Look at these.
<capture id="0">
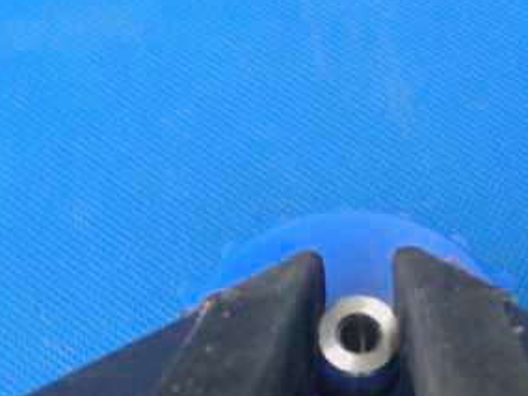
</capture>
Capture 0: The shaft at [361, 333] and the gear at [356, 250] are 1.1 in apart.
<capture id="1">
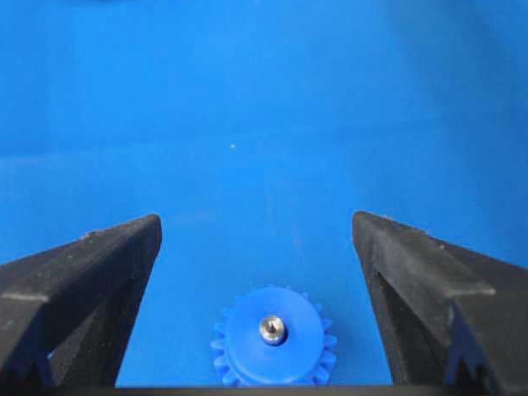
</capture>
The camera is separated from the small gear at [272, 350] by 10.5 in.
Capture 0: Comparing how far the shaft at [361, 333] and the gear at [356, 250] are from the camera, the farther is the gear.
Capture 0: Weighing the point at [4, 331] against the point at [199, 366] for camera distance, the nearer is the point at [199, 366].
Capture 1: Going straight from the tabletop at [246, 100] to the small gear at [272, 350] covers 8.2 in.
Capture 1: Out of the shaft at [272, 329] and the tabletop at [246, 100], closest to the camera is the shaft.
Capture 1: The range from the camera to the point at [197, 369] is 11.9 in.
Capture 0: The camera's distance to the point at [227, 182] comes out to 9.0 in.
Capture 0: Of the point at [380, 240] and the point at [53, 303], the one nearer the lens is the point at [380, 240].
